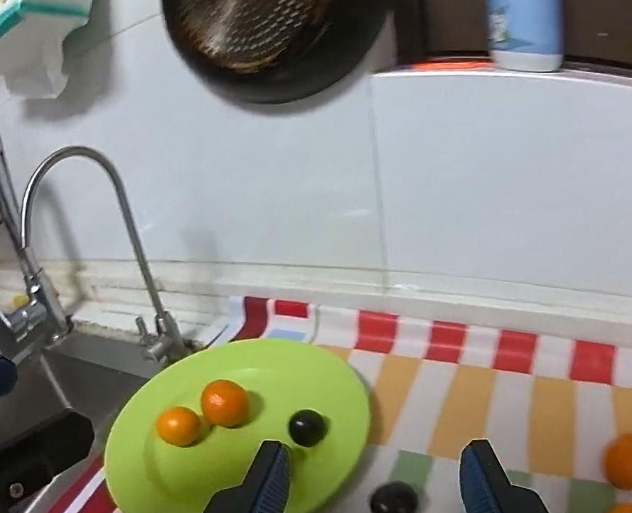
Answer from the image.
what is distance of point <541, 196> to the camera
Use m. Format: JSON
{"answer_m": 0.328}

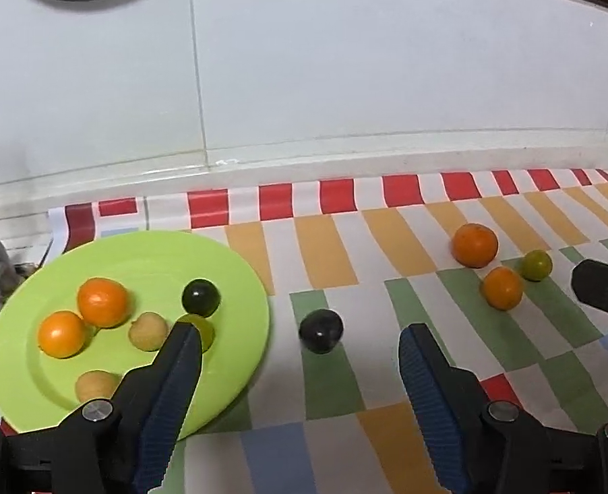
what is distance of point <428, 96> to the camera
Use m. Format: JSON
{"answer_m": 0.424}

